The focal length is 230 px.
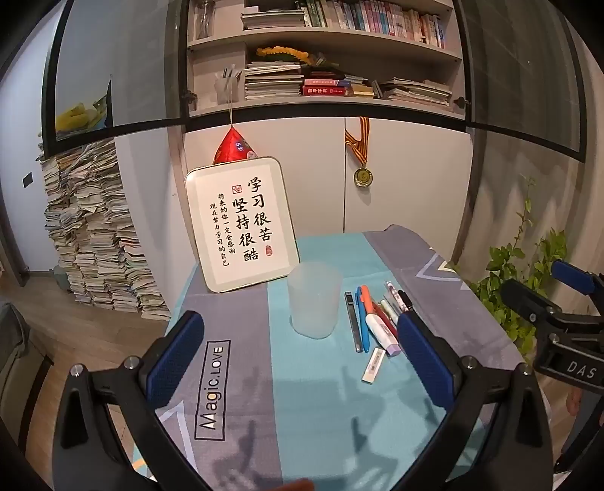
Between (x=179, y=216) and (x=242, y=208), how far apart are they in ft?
1.29

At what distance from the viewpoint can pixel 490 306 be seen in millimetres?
436

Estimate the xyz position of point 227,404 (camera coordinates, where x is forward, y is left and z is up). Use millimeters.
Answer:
(229, 94, -198)

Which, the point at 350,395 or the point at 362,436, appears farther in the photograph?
the point at 350,395

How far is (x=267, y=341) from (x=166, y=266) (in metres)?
0.66

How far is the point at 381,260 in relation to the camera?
49.7 cm

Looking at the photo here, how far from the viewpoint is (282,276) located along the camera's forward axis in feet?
1.50

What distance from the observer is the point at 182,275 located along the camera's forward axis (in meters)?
0.80

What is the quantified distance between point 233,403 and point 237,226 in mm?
305

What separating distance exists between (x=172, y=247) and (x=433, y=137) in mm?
1007

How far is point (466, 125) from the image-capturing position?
2.111 feet

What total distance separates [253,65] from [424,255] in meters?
0.79

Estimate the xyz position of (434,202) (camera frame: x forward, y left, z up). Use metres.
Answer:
(0.782, -0.509, 0.169)

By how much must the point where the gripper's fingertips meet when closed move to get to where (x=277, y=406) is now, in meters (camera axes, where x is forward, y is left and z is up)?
(0.101, 0.031, -0.159)

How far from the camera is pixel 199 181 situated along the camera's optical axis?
395mm

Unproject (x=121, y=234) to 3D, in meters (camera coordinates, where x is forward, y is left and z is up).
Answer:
(0.800, 0.812, 0.052)

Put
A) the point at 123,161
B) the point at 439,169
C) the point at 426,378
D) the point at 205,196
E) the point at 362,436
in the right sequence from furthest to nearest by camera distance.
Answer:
the point at 439,169
the point at 123,161
the point at 205,196
the point at 362,436
the point at 426,378

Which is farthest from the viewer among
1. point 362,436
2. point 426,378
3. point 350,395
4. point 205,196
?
point 205,196

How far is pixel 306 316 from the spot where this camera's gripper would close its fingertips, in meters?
0.19

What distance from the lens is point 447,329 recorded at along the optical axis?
0.31m

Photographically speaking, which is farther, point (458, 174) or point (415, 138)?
point (458, 174)

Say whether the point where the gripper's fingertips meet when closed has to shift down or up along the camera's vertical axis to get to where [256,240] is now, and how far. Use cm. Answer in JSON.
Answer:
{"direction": "up", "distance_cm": 4.7}

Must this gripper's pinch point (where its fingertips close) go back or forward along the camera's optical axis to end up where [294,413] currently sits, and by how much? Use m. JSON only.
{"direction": "forward", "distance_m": 0.092}

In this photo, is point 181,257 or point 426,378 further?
point 181,257

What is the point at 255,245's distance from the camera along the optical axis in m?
0.44

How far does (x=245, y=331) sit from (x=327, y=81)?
2.307 ft

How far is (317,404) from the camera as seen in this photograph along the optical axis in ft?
0.76
